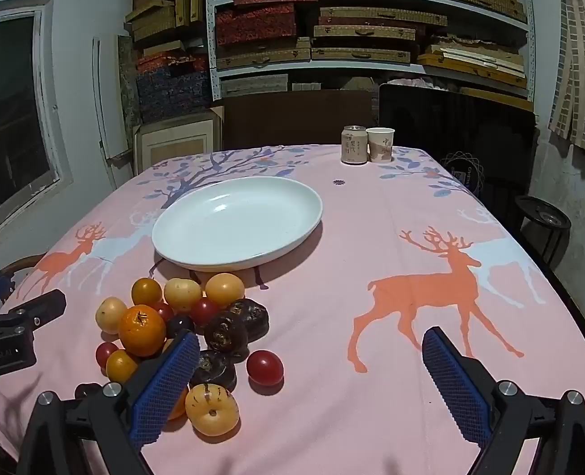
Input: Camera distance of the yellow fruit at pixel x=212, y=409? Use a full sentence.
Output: From the lens, the yellow fruit at pixel x=212, y=409 is about 16.0 cm away.
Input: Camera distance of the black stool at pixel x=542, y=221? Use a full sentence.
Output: From the lens, the black stool at pixel x=542, y=221 is about 92.0 cm away.
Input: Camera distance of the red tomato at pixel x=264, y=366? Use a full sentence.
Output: From the lens, the red tomato at pixel x=264, y=366 is about 19.8 cm away.
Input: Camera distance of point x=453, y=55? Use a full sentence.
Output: From the lens, point x=453, y=55 is about 105.3 cm away.
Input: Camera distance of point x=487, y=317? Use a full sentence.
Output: From the lens, point x=487, y=317 is about 22.9 cm away.
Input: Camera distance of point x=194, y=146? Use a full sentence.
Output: From the lens, point x=194, y=146 is about 150.0 cm away.
